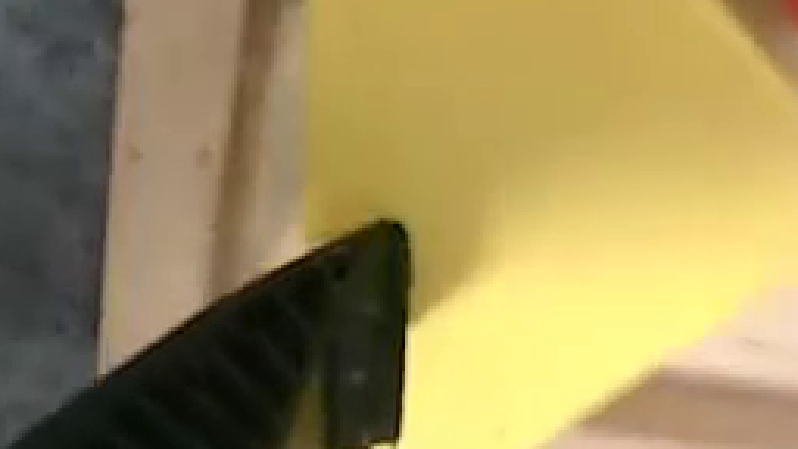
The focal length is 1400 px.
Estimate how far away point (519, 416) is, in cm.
13.5
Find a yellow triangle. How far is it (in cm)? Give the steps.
Pixel: (534, 91)
Edge pixels: (310, 73), (780, 73)
Size in the image = 780 - 310 = 470 px
Physical size ≈ 3.9 cm
Depth = focal length * physical size / size in the image = 1400 * 3.9 / 470 = 11.6 cm
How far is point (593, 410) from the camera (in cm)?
13.4
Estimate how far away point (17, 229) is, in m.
0.13
